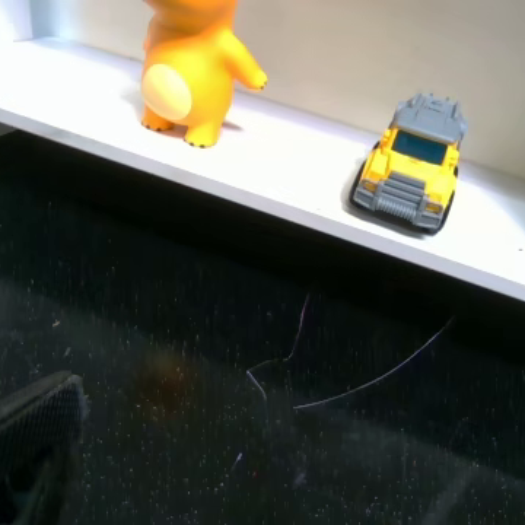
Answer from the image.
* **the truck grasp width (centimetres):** 5
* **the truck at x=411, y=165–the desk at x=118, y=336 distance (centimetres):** 22
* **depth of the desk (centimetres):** 31
